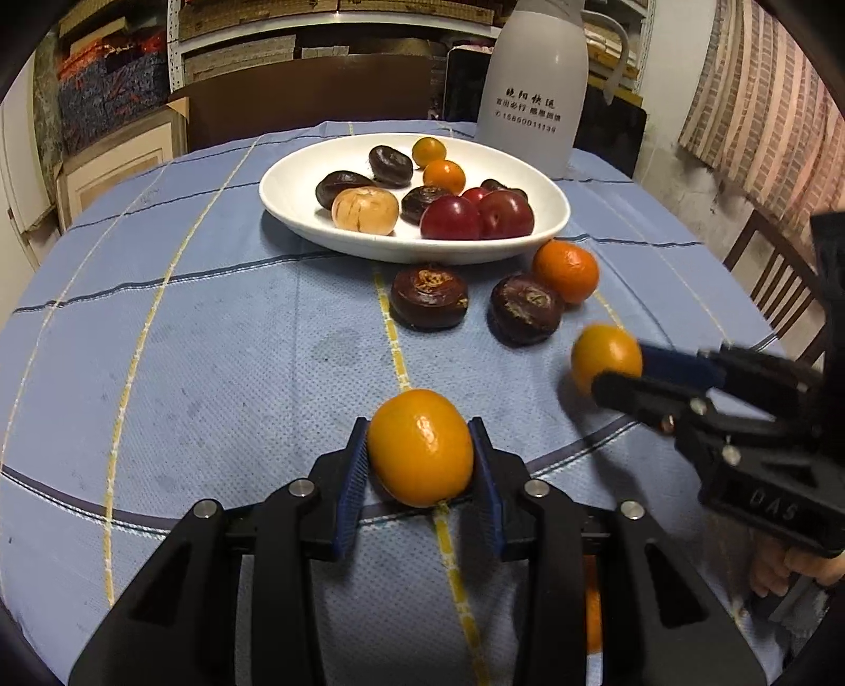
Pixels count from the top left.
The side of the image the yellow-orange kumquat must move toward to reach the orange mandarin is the right.
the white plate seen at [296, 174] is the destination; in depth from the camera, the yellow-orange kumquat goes farther
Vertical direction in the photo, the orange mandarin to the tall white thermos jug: up.
